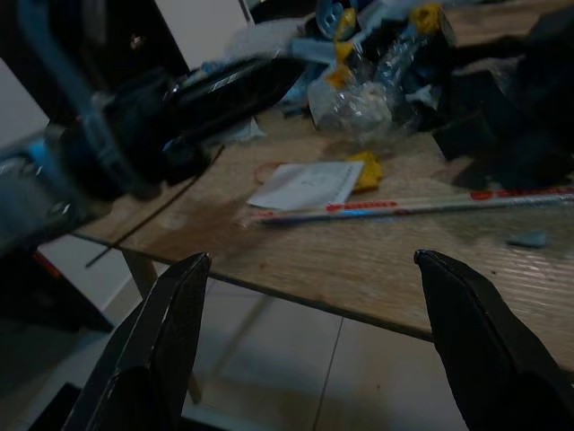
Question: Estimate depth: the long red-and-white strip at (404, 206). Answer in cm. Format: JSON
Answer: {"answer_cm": 23.4}

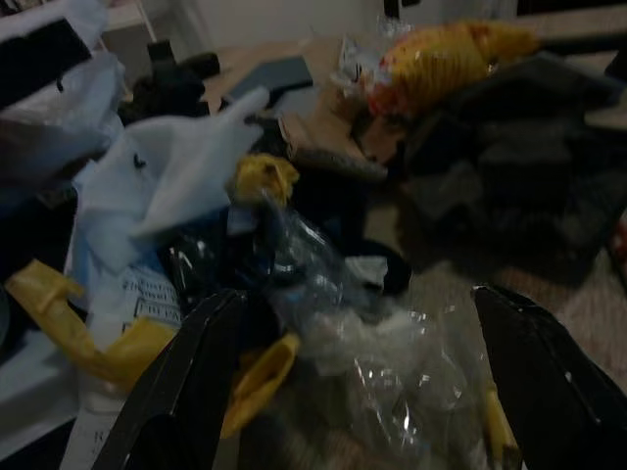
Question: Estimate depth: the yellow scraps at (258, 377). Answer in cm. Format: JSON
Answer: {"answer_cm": 13.6}

